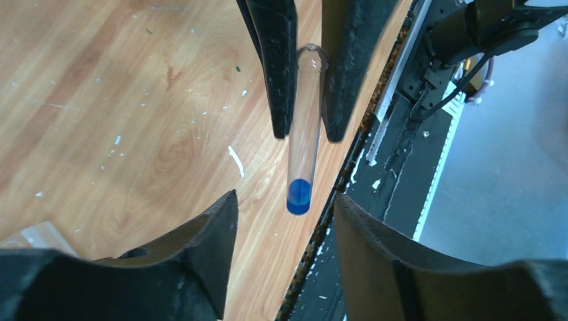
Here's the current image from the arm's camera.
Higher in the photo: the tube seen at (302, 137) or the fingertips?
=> the tube seen at (302, 137)
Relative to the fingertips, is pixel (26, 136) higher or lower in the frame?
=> higher
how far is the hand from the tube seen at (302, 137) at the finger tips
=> 1.9 in
